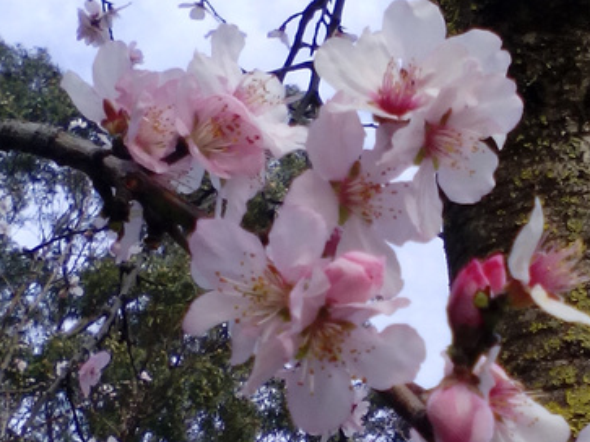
The camera sees pixel x=290, y=319 at a depth of 11.5 inches.
The flower cluster at x=351, y=280 has a depth from the camera of 11.4 inches.
Pixel x=494, y=286 and pixel x=236, y=145 differ in depth, and the closer of them is pixel x=494, y=286.
The direct distance between the almond blossom at x=299, y=314 and the flower cluster at x=351, y=280 works out to 0.5 inches.
The distance between the lens and the almond blossom at x=299, y=314 is 11.2 inches.
From the lens, pixel x=164, y=129 is about 13.8 inches away.
